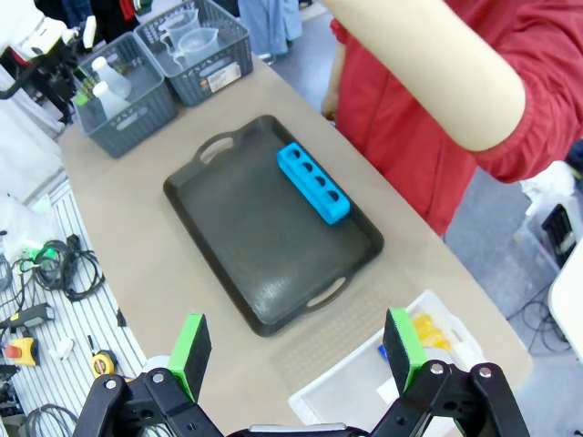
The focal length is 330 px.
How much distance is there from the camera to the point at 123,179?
2.328 feet

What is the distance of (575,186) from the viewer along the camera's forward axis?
1402 mm

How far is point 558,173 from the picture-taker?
1447mm

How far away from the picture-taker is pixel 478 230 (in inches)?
59.01

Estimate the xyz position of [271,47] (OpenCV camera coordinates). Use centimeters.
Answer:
(-12.4, -106.7, 180.7)

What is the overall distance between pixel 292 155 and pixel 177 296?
0.353m

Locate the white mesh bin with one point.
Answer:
[339,391]

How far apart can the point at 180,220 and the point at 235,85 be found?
14.72 inches

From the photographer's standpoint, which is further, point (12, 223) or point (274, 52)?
point (274, 52)

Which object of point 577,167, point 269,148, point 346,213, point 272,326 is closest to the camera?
point 272,326

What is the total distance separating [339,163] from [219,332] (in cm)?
40.9

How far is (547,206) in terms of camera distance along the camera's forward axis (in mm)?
1380

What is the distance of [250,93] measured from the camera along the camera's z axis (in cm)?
76.4

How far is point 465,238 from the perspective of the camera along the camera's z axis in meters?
1.492

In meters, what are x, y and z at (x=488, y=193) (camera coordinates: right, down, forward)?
(1.055, -0.166, 1.562)

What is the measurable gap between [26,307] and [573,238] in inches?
88.72

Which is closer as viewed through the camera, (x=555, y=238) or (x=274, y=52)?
(x=555, y=238)

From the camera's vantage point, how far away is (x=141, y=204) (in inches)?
26.85

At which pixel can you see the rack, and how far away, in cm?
(312, 183), 59.7 cm
